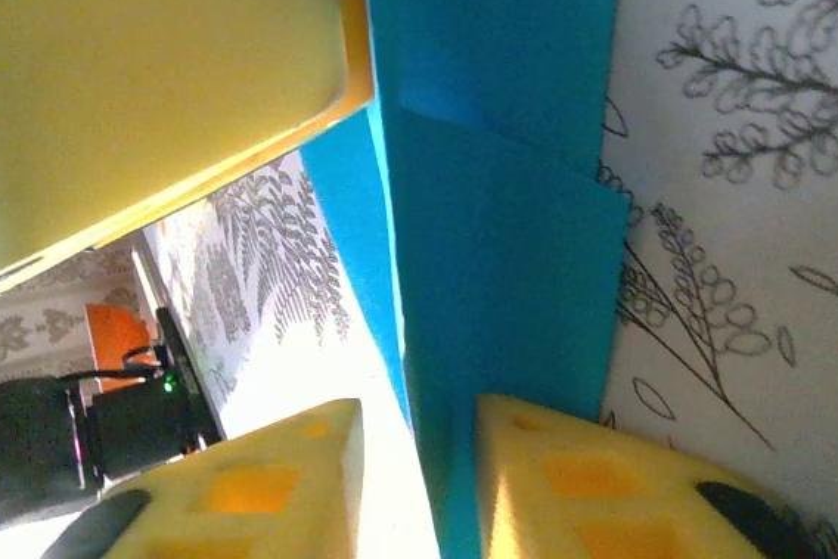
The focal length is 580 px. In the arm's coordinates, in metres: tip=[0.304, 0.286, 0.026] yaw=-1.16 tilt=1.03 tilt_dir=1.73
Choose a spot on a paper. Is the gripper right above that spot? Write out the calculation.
Paper: at (499, 71)
Going straight down, the gripper lands at: (502, 393)
Gap right in the image ~ 0.010 m
Gap up in the image ~ 0.055 m
Image right, in the arm's axes = (cos(yaw), sin(yaw)) = (cos(-1.16), sin(-1.16)) = (0.399, -0.917)
Image up, in the arm's axes = (-sin(yaw), cos(yaw)) = (0.917, 0.399)
Move = gap right * image right + gap up * image up = 0.010 * (0.399, -0.917) + 0.055 * (0.917, 0.399) = (0.054, 0.013) m
Target = tip + move = (0.304, 0.286) + (0.054, 0.013) = (0.358, 0.299) m
Distance to move = sqrt(0.054**2 + 0.013**2) = 0.056 m
Lined up (within 0.02 m)? 0.056 >= 0.02, so no
